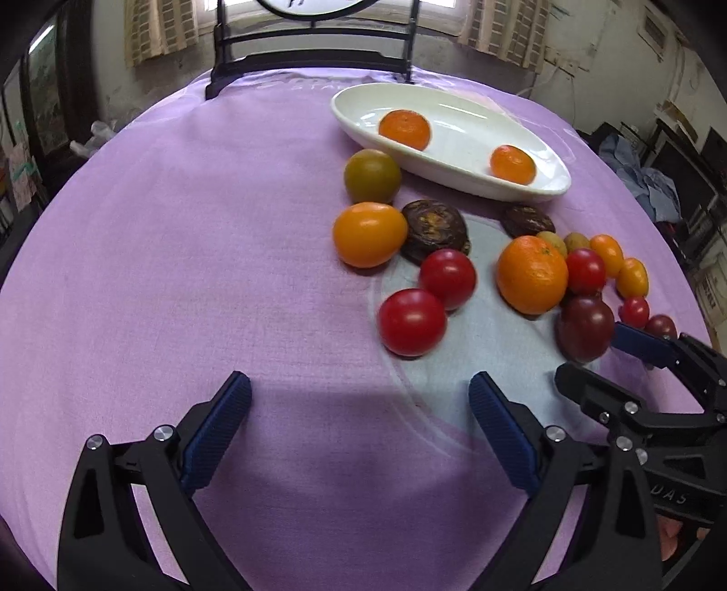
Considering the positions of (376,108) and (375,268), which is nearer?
(375,268)

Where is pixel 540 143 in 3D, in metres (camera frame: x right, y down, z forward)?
(0.222, -0.191, 0.251)

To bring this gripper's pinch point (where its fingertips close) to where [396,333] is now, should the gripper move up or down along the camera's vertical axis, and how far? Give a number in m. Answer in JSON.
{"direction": "up", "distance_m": 0.021}

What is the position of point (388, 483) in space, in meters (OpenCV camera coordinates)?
(0.012, 0.075, 0.095)

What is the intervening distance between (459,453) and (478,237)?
0.138 metres

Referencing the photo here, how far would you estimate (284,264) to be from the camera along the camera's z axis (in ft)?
0.494

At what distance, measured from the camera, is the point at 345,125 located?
187 millimetres

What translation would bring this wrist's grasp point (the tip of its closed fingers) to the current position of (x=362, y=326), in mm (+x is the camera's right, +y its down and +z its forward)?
(2, -22, 4)

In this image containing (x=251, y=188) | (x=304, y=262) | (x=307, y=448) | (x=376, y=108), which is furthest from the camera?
(x=376, y=108)

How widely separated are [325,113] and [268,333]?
0.273 m

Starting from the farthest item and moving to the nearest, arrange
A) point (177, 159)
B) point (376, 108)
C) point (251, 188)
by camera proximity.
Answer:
point (376, 108), point (177, 159), point (251, 188)

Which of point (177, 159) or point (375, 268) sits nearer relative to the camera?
point (375, 268)

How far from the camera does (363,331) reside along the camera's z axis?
0.435 feet

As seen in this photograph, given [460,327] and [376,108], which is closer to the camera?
[460,327]

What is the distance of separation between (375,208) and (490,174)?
0.157 metres

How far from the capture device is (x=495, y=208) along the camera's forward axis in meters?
0.199

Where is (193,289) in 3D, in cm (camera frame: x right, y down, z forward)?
(-9.2, -0.6, 13.6)

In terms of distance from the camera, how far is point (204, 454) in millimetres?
67

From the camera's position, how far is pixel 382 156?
16.3 cm

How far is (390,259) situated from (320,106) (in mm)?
257

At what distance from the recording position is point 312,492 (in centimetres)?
9.1

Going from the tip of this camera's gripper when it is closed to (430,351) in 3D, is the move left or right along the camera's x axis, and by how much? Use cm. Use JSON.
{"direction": "right", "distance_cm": 3.5}

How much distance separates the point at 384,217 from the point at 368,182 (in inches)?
1.67

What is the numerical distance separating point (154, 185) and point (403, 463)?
0.276 metres

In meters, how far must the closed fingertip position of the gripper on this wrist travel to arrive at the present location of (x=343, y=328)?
0.022

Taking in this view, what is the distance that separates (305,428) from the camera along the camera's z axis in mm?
106

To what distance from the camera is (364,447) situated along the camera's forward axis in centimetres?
10.3
